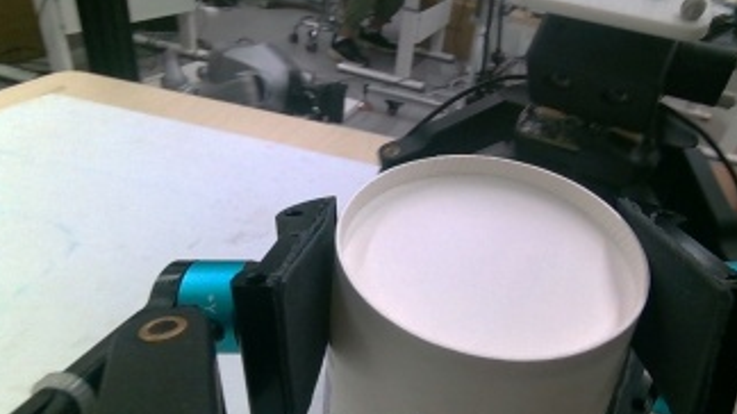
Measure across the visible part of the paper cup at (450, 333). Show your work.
Physical size ≈ 4.9 cm
Edge pixels: (333, 322), (627, 350)
Size in pixels = √((627 - 333)² + (350 - 322)²) = 295 px
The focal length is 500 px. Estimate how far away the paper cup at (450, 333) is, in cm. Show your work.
Depth = focal length × physical size / size in pixels = 500 × 4.9 / 295 = 8.3 cm
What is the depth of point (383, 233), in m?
0.093
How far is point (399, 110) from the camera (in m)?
2.370
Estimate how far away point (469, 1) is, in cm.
315.4
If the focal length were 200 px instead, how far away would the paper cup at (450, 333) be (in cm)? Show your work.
Depth = focal length × physical size / size in pixels = 200 × 4.9 / 295 = 3.3 cm
